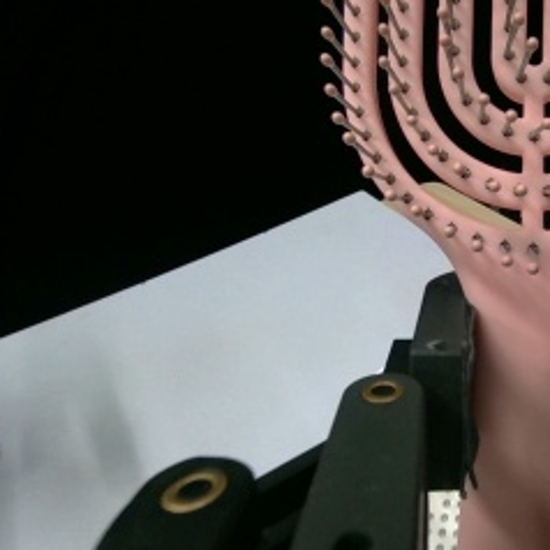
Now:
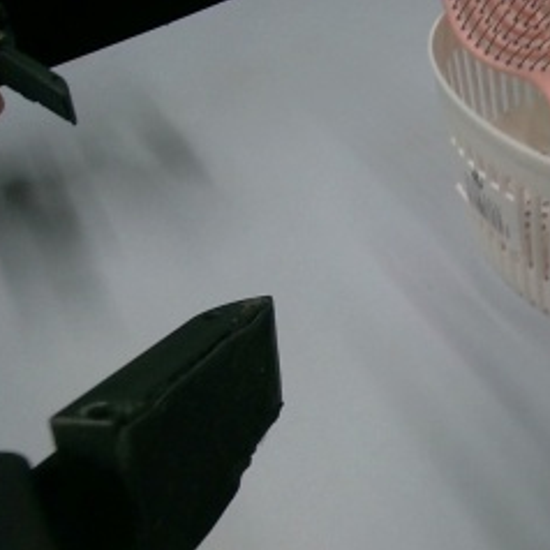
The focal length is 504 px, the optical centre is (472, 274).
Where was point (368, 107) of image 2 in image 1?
[319, 400]
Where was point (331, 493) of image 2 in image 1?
out of view
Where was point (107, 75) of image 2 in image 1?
[76, 342]
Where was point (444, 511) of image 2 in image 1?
out of view
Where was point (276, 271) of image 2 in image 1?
out of view
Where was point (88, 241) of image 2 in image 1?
out of view
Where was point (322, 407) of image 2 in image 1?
out of view
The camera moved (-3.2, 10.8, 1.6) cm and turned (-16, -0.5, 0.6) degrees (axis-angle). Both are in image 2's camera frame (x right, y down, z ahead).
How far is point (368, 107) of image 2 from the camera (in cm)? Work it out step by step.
Match in image 1: (319, 400)
Lens distortion: small
With the camera's turn undone = (319, 400) rotated by (16, 0.5, -0.6) degrees = (329, 258)
Parallax in y = 258 - 107 = 151 px
Pixels from centre = 258 - 274 = -16 px
Depth = (focal length × move down - pixels from centre × move ahead) / parallax = (504 × 10.8 - (-16) × 1.6) / 151 = (5443.2 - (-25.6)) / 151 = 5468.8 / 151 = 36.2 cm
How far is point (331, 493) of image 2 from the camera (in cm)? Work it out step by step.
Match in image 1: out of view, so can't triangulate
Depth by eye ≈ 20.2 cm
